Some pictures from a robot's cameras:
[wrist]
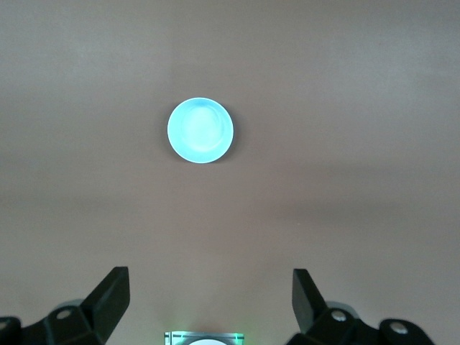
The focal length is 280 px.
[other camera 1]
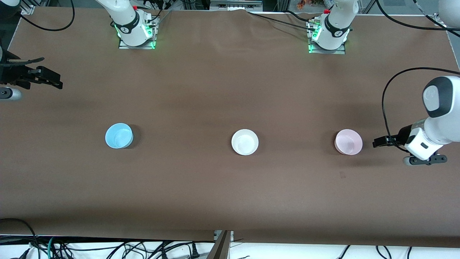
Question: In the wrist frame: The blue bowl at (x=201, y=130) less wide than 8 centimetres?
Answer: no

